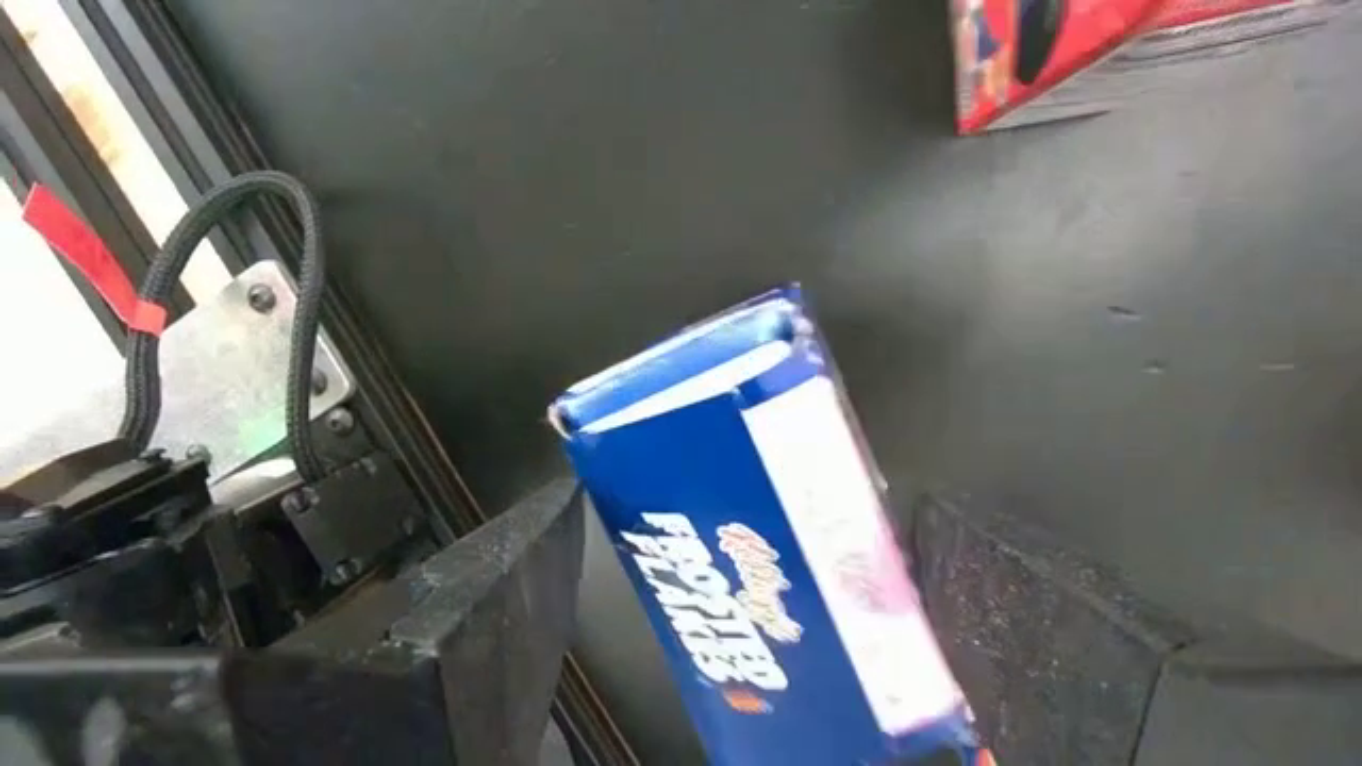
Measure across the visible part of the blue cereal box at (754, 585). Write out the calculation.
Actual span ≈ 3.9 cm
Opposite edges: (657, 631), (888, 522)
Apparent span = √((888 - 657)² + (631 - 522)²) = 255 px
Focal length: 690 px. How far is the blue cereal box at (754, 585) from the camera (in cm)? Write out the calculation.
Depth = focal length · actual span / apparent span = 690 · 3.9 / 255 = 10.6 cm
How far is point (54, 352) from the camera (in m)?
0.227
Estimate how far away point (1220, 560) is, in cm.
21.7
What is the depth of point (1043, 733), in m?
0.072
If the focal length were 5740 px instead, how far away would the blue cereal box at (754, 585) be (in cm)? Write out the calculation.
Depth = focal length · actual span / apparent span = 5740 · 3.9 / 255 = 87.8 cm
